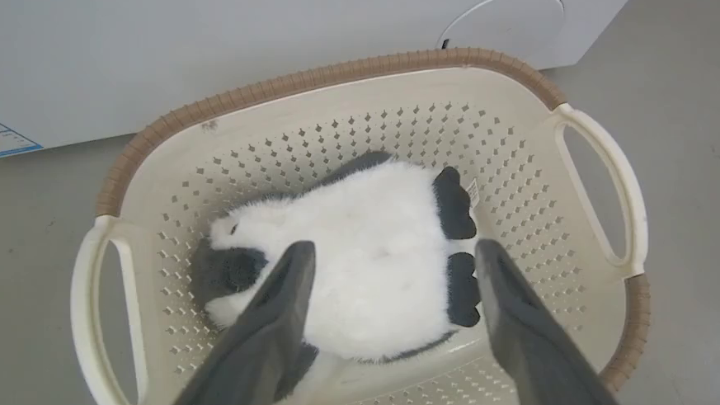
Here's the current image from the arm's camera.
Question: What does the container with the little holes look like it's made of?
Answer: It seems to be made of plastic.

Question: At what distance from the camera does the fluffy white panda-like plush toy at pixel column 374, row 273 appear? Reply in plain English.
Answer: The camera sees the fluffy white panda-like plush toy at pixel column 374, row 273 at a depth of 25.5 cm.

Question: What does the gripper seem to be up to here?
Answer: Picking up or placing a soft toy

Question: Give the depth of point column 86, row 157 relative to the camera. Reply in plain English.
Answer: The camera sees point column 86, row 157 at a depth of 43.5 cm.

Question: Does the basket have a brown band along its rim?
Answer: Yes, there is a brown band along parts of the rim.

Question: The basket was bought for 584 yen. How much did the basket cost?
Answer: The basket cost 584 yen.

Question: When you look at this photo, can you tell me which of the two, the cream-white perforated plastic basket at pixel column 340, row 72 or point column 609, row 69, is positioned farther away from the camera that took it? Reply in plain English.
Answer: When the cream-white perforated plastic basket at pixel column 340, row 72 and point column 609, row 69 are compared by camera distance, the farther is point column 609, row 69.

